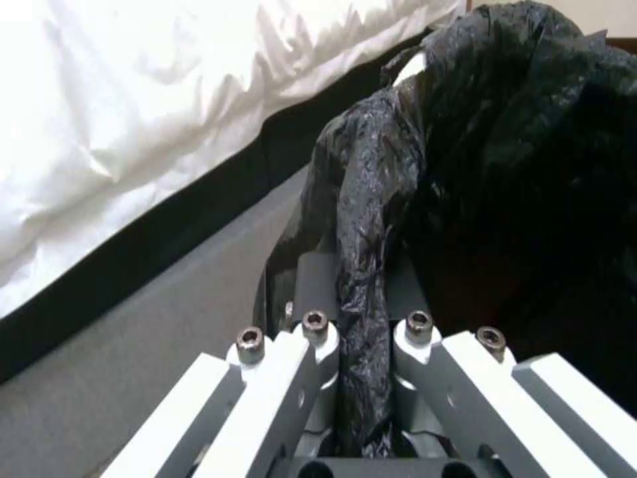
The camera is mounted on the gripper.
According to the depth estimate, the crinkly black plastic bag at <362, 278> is 96 mm from the camera.
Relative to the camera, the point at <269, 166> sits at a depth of 579 mm.
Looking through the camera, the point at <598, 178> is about 158 mm away.
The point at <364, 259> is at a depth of 97 mm.
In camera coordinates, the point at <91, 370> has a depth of 427 mm.
